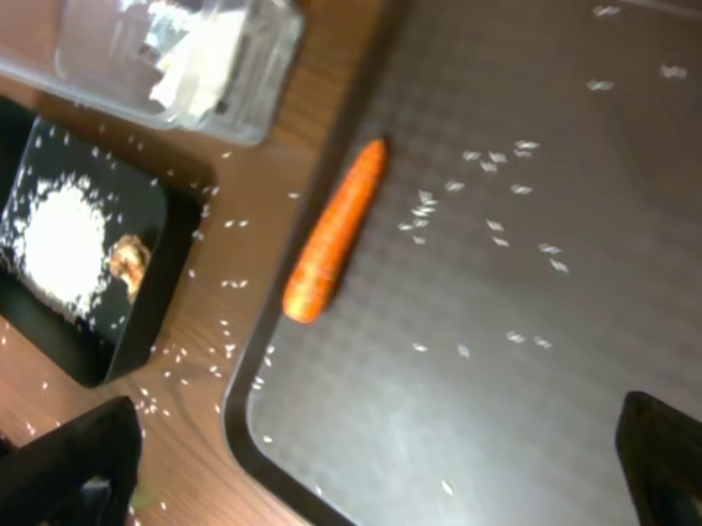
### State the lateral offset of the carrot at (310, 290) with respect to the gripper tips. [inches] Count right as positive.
-2

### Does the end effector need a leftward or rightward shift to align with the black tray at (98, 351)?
left

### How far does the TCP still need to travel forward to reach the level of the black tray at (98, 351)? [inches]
11

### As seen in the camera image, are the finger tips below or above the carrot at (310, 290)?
below

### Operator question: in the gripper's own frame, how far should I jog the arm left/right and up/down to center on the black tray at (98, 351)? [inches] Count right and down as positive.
[-10, 7]

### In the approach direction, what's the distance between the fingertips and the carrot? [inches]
8

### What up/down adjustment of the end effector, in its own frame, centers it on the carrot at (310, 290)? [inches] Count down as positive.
3

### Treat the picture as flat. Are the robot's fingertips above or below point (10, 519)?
above

